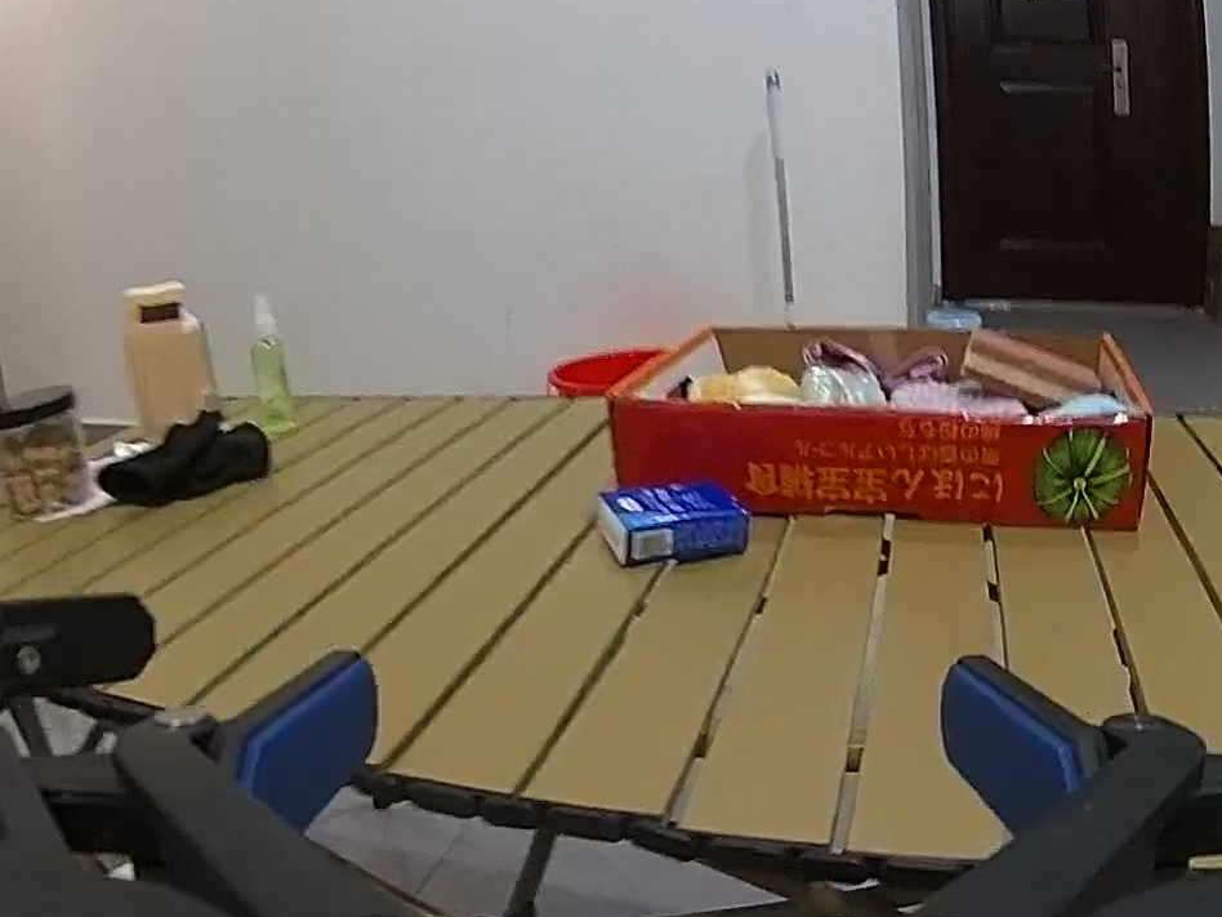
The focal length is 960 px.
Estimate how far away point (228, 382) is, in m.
2.44
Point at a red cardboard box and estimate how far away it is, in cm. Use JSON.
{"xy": [785, 461], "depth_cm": 56.4}
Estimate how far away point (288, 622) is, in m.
0.48
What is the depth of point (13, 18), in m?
2.32
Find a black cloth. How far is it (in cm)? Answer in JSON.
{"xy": [197, 461], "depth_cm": 68.5}
